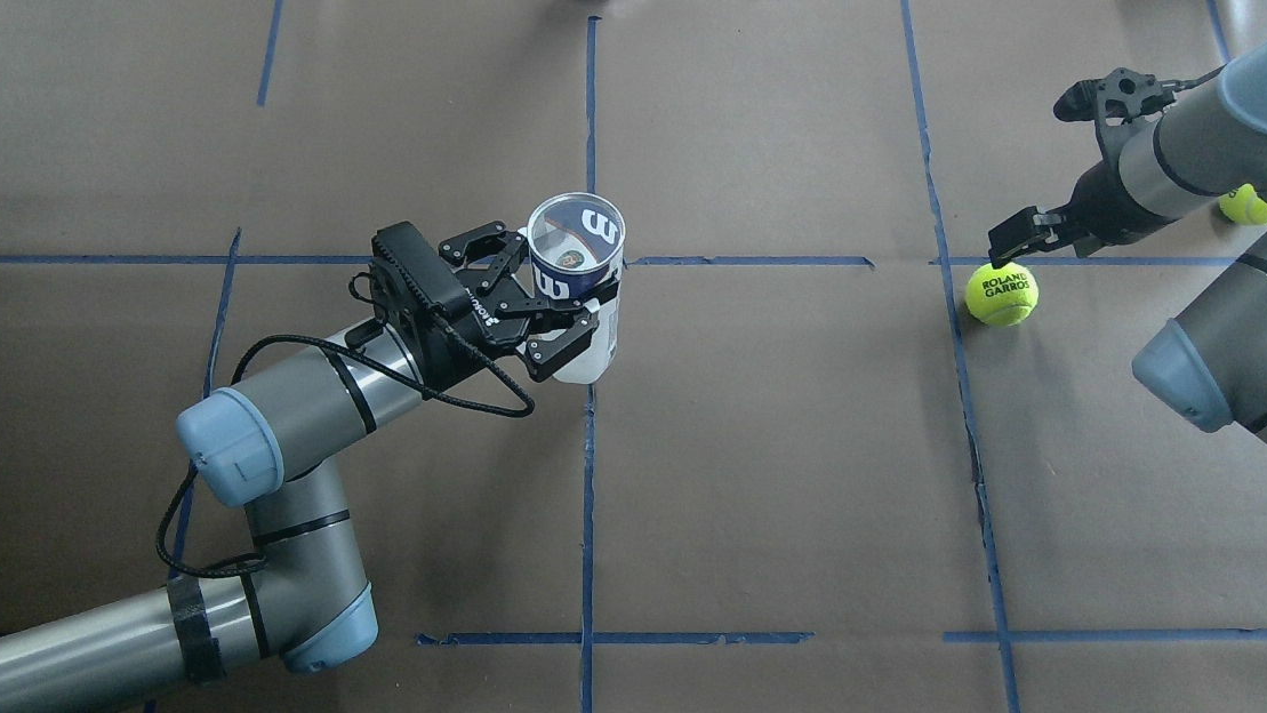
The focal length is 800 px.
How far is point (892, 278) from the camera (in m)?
0.893
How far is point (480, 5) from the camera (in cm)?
102.4
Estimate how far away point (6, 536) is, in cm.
78.4
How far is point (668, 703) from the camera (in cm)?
73.5
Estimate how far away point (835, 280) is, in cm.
89.1
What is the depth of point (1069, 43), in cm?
101.6
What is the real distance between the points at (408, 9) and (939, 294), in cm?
73.9
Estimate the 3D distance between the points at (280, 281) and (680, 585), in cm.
54.2
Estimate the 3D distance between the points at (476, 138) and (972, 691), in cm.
78.4
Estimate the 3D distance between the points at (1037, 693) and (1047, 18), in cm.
81.4
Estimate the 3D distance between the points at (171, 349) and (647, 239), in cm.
52.9
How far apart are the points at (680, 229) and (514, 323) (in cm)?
35.5
